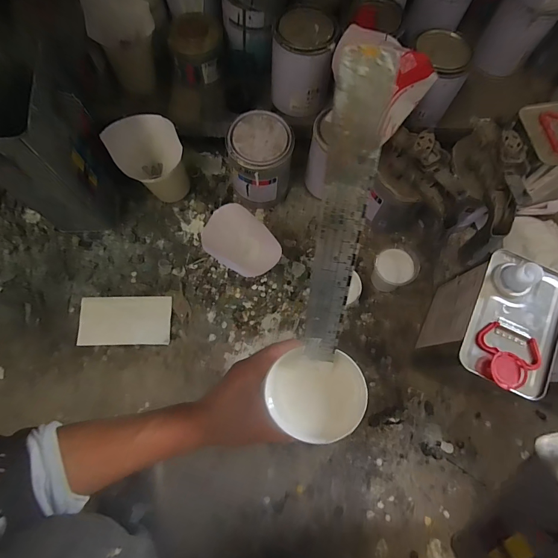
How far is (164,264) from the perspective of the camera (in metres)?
0.600

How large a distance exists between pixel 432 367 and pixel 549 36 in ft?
2.129

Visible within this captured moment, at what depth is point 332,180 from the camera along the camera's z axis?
22.5 centimetres

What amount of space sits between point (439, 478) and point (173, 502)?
15.79 inches

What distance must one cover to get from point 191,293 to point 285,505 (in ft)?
1.201

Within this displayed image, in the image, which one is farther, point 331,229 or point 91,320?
point 91,320

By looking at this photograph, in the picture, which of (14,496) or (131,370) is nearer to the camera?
(14,496)

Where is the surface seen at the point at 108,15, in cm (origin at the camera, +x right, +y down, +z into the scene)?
(-29.3, -45.1, 58.2)

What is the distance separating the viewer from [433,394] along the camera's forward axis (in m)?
0.558

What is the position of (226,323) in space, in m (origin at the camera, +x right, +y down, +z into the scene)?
(-0.091, 0.077, 0.584)

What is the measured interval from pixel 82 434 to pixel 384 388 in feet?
1.429

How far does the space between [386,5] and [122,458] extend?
73.3 cm

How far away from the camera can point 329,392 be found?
12.89 inches

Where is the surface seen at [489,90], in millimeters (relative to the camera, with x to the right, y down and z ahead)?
(425, -380, 685)

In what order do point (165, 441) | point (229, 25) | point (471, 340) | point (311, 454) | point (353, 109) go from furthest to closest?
point (229, 25) → point (311, 454) → point (471, 340) → point (165, 441) → point (353, 109)

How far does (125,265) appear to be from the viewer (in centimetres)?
60.8

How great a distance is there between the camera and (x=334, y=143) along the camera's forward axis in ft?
0.692

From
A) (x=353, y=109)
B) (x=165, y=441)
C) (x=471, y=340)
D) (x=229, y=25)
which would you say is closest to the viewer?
(x=353, y=109)

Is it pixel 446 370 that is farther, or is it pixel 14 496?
pixel 446 370

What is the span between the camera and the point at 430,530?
0.509 m

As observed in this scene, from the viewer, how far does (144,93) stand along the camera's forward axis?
663mm

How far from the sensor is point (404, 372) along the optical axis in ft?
1.862

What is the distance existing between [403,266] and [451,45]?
348 mm
